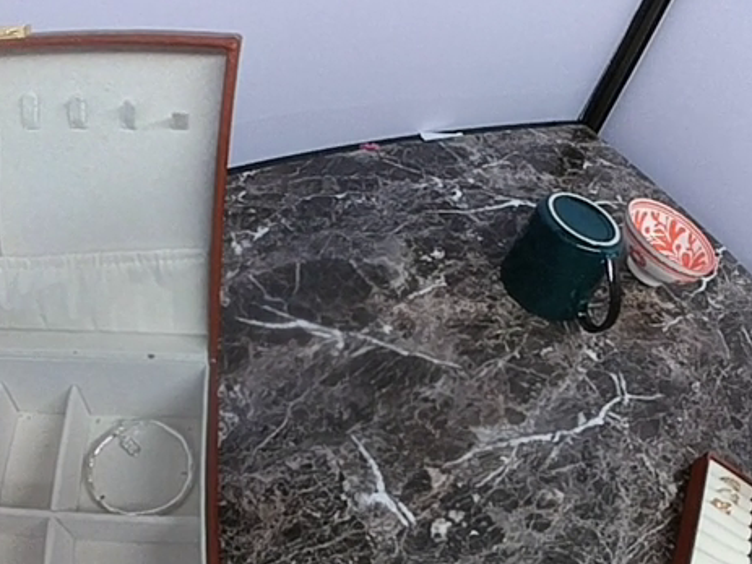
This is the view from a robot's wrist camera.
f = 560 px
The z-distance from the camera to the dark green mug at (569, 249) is 435 mm.
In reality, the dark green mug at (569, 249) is 96 mm wide.
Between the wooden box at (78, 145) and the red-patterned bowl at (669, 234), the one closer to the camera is the wooden box.
